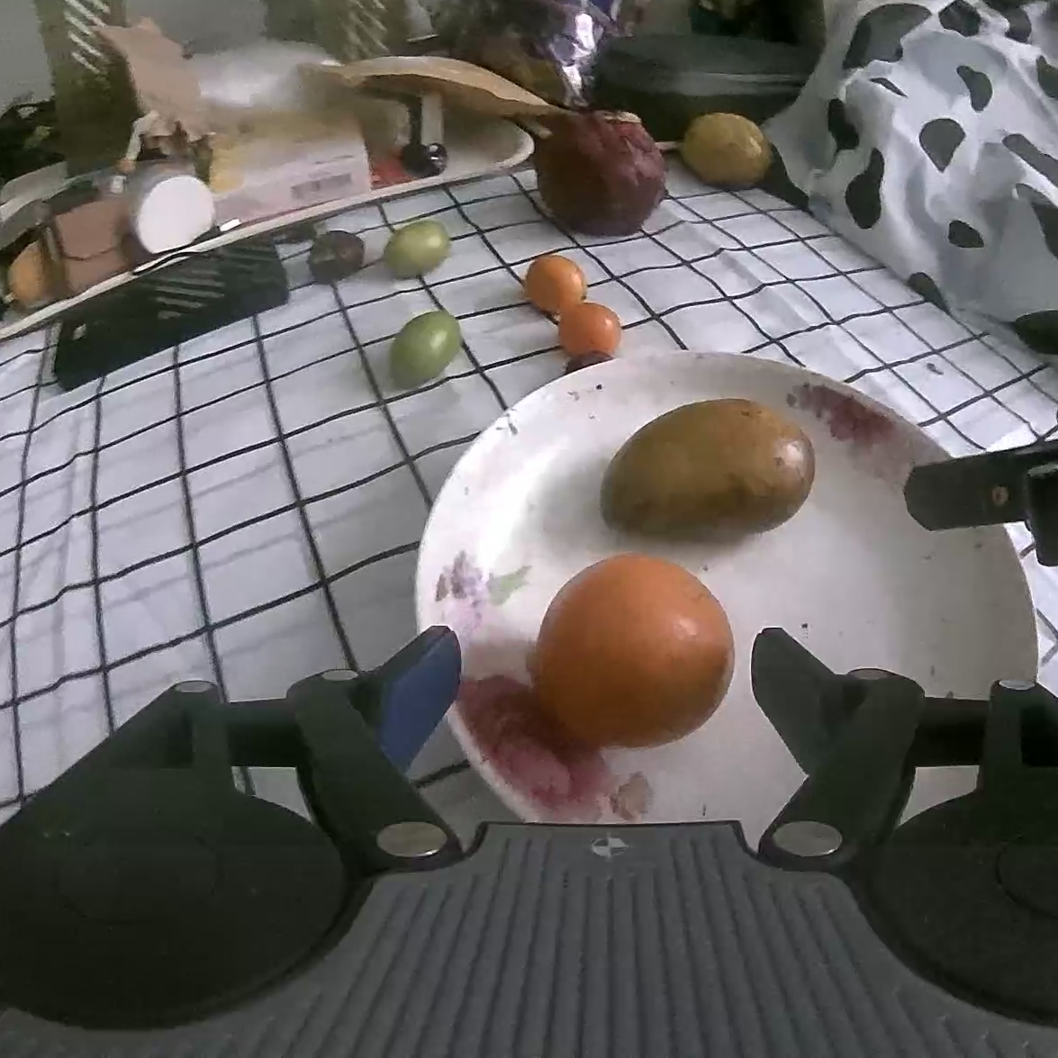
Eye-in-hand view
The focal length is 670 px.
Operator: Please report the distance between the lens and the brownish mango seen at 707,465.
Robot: It's about 215 mm away.
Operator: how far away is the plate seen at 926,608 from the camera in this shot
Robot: Its depth is about 218 mm.
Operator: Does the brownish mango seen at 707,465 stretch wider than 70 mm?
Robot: No.
